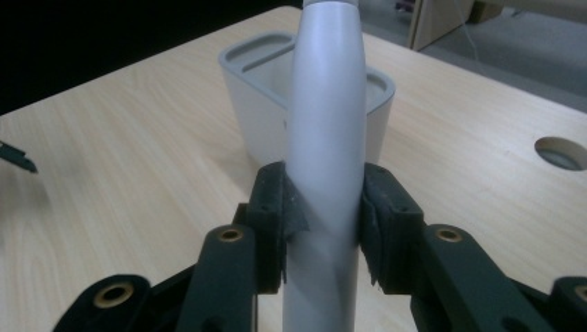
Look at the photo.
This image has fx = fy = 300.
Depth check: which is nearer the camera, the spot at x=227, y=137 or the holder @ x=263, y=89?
holder @ x=263, y=89
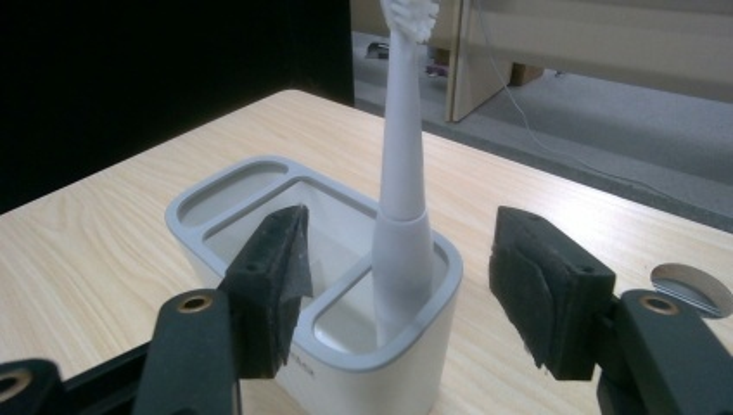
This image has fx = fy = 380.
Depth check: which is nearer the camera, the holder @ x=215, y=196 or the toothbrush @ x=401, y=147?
toothbrush
